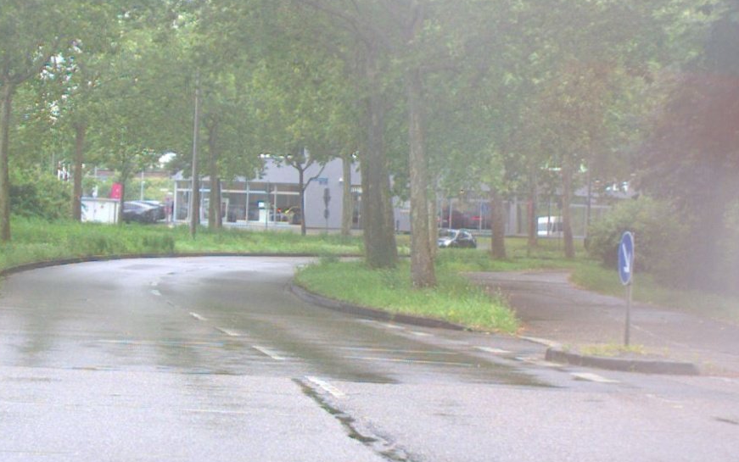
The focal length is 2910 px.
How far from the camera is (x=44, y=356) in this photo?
28.4m

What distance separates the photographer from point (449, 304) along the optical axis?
48348 millimetres

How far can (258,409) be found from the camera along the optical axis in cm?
2218

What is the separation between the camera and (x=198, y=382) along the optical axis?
24.9 meters

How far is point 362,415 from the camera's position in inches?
896

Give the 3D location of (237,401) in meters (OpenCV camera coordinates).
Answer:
(-1.05, 1.35, 23.13)

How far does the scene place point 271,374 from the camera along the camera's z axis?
26850 millimetres

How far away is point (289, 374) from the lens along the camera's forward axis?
27.0 meters

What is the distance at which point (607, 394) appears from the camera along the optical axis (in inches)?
1070

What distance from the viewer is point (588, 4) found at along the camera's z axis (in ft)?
175
